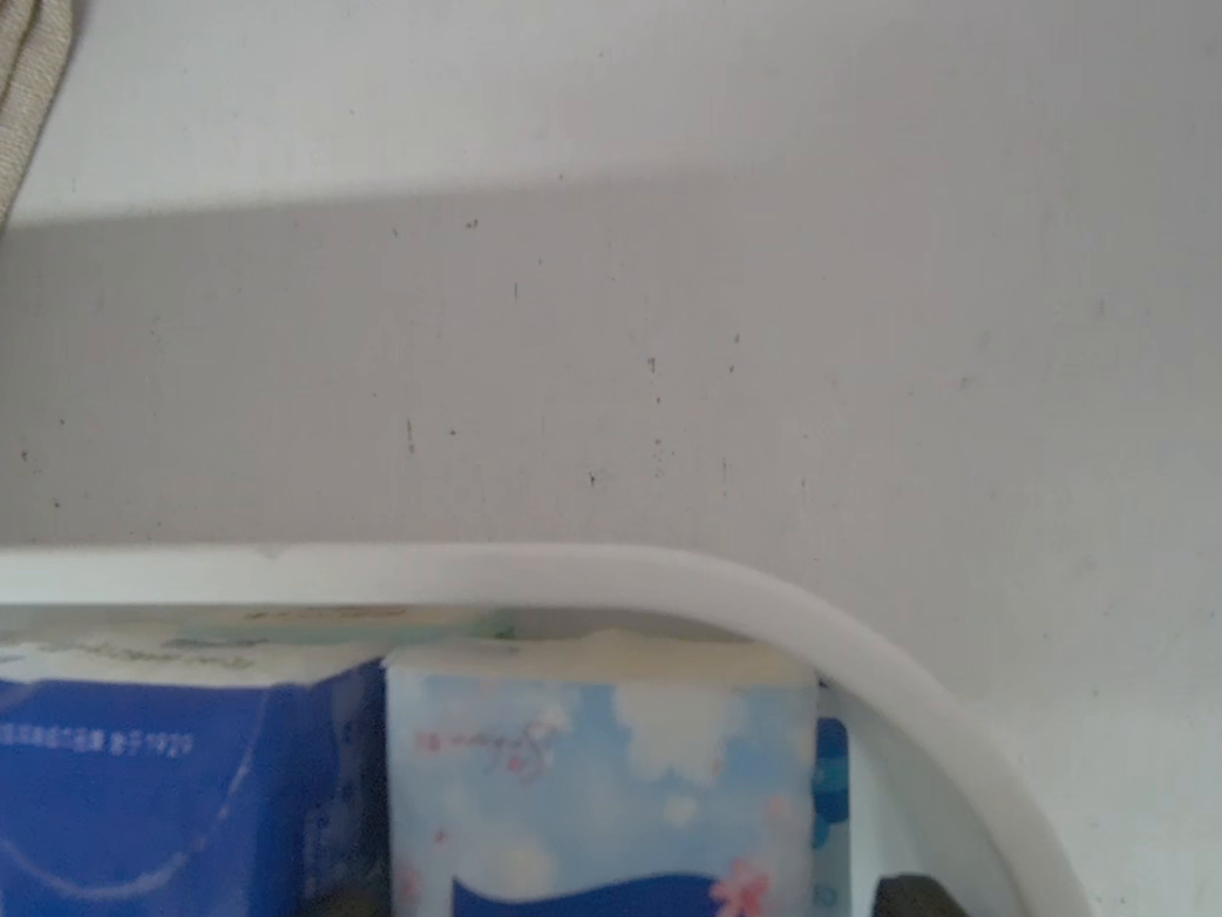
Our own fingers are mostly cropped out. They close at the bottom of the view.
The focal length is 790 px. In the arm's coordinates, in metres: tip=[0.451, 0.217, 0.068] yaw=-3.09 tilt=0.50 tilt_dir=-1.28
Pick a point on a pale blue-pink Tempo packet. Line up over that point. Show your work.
Pale blue-pink Tempo packet: at (601, 800)
Where the gripper would land: (600, 908)
Error right in the picture ≈ 0.002 m
Error up in the picture ≈ 0.021 m
Picture right, in the arm's axes = (cos(yaw), sin(yaw)) = (cos(-3.09), sin(-3.09)) = (-0.999, -0.052)
Picture up, in the arm's axes = (-sin(yaw), cos(yaw)) = (0.052, -0.999)
Move = error right × picture right + error up × picture up = 0.002 × (-0.999, -0.052) + 0.021 × (0.052, -0.999) = (-0.001, -0.021) m
Target = tip + move = (0.451, 0.217) + (-0.001, -0.021) = (0.450, 0.196) m
Distance to move = √((-0.001)² + (-0.021)²) = 0.021 m
Already lined up (within 0.02 m)? 0.021 ≥ 0.02, so no
